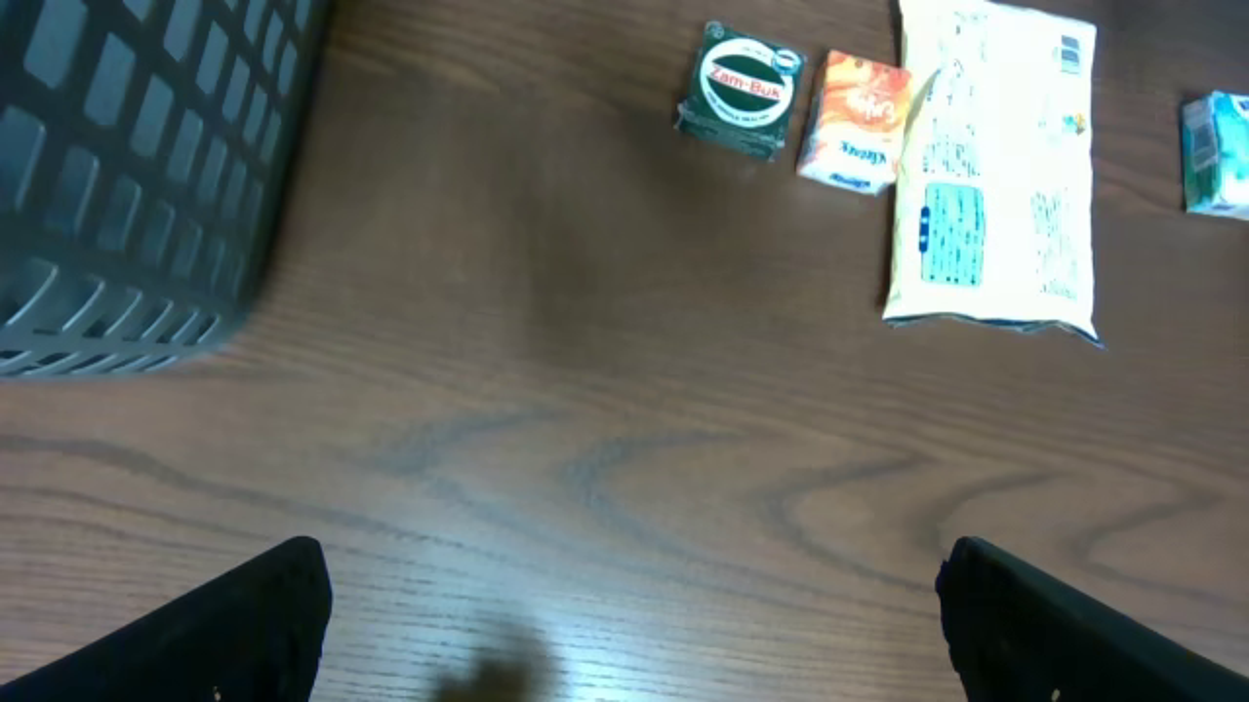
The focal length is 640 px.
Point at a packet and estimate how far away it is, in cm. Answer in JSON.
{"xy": [996, 168], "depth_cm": 36.4}
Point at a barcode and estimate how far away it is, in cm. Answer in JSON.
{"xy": [1068, 51], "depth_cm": 37.7}
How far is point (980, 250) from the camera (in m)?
0.354
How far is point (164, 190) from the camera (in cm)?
22.3
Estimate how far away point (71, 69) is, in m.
0.170
